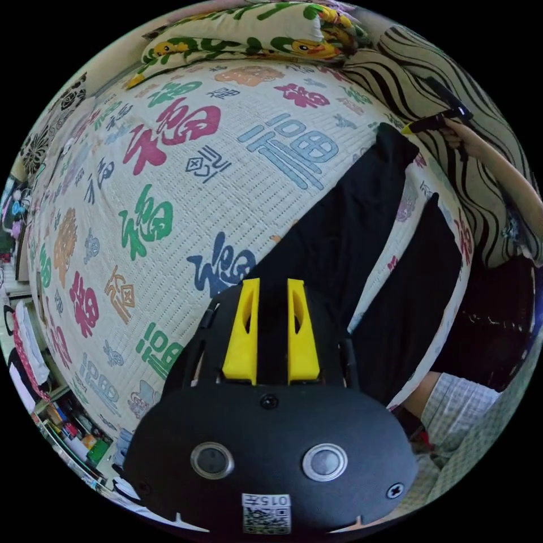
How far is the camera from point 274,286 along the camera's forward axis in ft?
0.83

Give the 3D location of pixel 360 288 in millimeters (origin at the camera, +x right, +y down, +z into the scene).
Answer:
(161, 23, 276)

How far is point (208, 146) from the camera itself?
0.24m

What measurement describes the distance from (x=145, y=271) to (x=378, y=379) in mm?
551

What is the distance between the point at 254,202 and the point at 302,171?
118mm

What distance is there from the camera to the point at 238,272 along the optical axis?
0.25 m

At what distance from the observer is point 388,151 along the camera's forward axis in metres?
0.29

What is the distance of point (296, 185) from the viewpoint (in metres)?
0.26

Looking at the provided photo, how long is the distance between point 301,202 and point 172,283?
0.860ft

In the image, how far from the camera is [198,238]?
0.24 m

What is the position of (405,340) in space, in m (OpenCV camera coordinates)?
(0.327, 0.161, 0.299)

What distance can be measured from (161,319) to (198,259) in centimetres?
12.8

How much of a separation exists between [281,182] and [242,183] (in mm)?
71

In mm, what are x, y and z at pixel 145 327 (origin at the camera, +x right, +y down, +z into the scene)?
(-245, 96, 229)

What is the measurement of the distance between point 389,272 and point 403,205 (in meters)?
0.19

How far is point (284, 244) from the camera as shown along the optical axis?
25.9 cm

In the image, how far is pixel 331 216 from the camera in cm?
27.0

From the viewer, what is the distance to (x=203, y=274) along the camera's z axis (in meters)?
0.24
